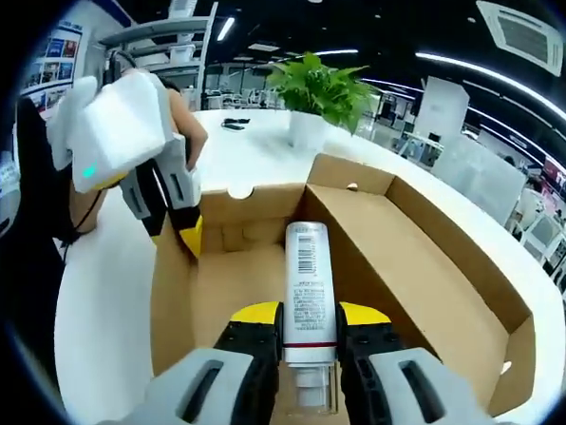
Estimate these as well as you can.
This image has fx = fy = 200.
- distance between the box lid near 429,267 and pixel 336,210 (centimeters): 11.6
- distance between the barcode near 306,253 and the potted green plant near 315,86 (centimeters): 58.0
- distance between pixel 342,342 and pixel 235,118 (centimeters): 123.6
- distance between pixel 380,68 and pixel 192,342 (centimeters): 612.2
